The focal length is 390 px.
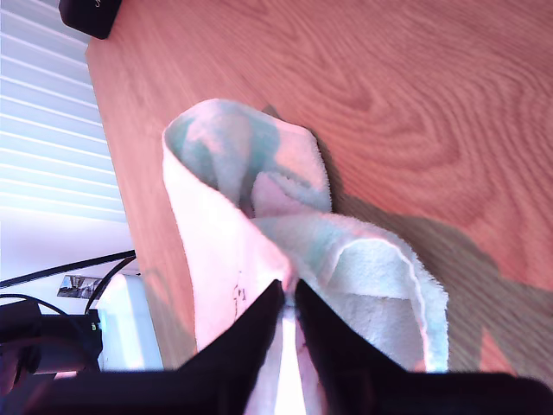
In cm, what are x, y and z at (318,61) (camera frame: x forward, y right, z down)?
(25.8, 2.4, -9.7)

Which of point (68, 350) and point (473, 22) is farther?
point (68, 350)

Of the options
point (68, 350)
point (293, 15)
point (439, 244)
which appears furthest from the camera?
point (68, 350)

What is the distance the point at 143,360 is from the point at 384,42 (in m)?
0.337

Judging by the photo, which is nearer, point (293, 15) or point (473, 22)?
point (473, 22)

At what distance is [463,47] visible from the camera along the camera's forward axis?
0.610ft

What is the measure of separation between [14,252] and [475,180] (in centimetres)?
114.2

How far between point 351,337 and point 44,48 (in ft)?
2.758

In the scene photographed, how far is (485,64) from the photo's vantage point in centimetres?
17.7

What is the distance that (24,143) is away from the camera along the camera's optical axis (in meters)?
0.822

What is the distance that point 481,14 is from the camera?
18.2cm

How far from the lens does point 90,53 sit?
2.312ft

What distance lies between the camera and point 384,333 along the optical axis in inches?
7.44

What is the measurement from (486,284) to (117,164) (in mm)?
470

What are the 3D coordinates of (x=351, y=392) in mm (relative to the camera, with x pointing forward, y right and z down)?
(63, 11, 29)

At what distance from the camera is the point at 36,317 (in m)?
0.394

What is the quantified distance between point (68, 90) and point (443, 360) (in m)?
0.850

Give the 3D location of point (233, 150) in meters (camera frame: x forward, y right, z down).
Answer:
(0.252, -0.031, -0.039)

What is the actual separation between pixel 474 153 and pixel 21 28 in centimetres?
80.0

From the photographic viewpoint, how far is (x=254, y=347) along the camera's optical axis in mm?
86

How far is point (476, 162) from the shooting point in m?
0.173

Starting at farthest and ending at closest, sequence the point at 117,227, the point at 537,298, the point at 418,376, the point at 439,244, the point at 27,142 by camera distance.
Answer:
1. the point at 117,227
2. the point at 27,142
3. the point at 439,244
4. the point at 537,298
5. the point at 418,376
